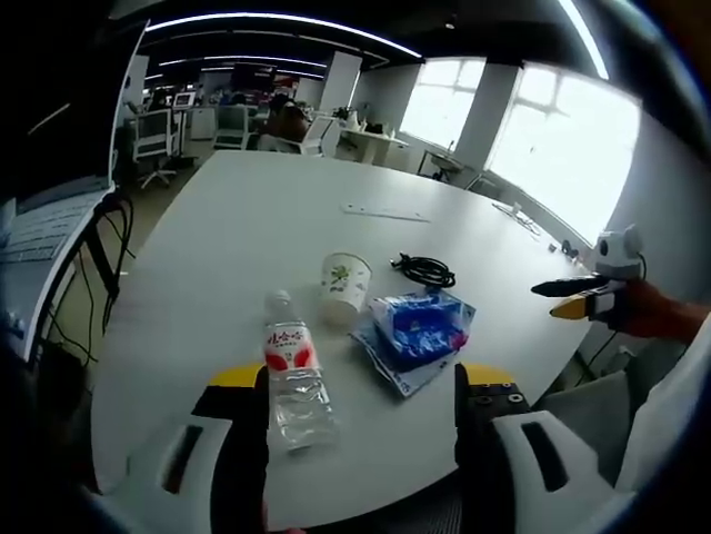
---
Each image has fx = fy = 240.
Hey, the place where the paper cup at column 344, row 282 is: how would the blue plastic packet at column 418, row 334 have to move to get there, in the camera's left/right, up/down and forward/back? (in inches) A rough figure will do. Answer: Left by 4 inches / up by 3 inches / back by 0 inches
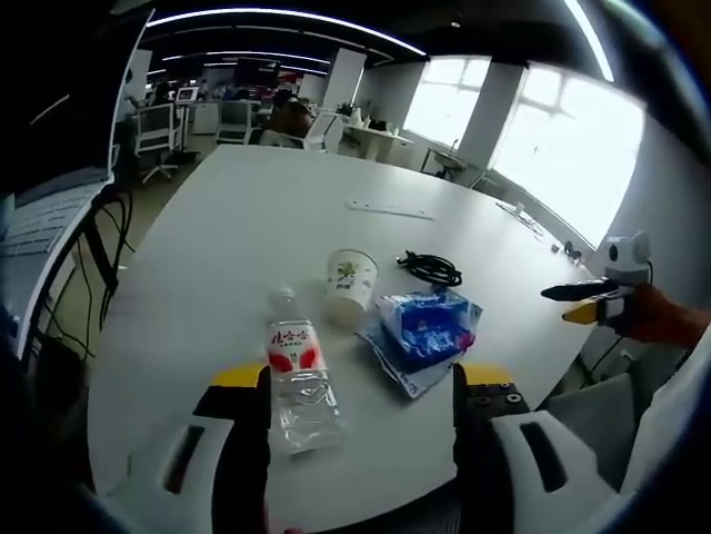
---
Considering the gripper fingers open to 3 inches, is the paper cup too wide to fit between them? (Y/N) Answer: N
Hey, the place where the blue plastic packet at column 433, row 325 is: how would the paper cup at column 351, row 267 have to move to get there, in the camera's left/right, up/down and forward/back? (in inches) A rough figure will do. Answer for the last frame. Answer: Right by 4 inches / down by 3 inches / forward by 0 inches
